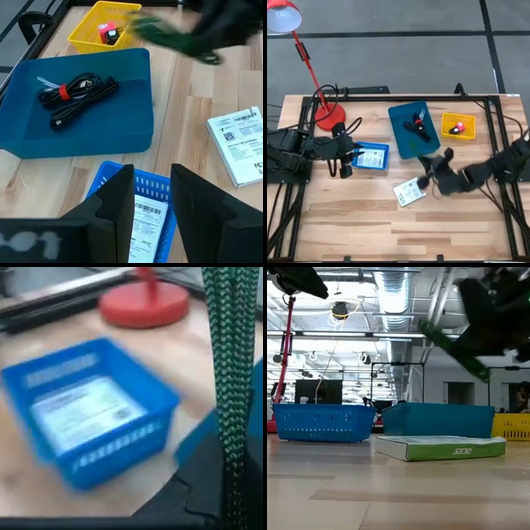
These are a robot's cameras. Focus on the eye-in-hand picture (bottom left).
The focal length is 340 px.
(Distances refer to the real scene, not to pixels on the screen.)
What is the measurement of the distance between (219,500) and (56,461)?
0.21 m

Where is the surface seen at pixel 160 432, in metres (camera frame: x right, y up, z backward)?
(0.025, -0.028, -0.290)

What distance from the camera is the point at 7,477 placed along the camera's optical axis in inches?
12.79

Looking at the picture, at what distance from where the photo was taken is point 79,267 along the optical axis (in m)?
3.57

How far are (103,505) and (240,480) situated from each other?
0.683ft

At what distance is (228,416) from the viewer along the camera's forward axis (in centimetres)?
9.3

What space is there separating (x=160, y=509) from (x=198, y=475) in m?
0.02

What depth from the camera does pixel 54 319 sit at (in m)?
0.60

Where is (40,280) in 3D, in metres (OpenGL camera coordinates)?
(-0.809, 1.083, -3.311)

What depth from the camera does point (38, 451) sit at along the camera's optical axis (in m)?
0.27

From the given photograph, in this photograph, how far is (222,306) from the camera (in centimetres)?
9.6

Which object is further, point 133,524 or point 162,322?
point 162,322

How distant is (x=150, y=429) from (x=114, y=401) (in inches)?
3.48

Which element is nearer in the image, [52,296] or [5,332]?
[5,332]

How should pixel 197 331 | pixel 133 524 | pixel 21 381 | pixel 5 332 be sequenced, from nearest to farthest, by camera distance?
pixel 133 524
pixel 21 381
pixel 197 331
pixel 5 332

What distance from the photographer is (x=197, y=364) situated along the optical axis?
1.410 feet

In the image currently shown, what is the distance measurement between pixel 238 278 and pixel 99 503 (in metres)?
0.23

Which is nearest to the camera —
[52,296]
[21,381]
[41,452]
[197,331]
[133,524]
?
[133,524]

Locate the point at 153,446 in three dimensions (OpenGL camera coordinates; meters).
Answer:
(0.020, -0.041, -0.298)

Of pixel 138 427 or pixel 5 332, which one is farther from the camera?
pixel 5 332

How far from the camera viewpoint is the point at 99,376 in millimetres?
396

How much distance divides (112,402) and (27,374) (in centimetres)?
8.6

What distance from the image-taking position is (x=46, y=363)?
36.5 cm
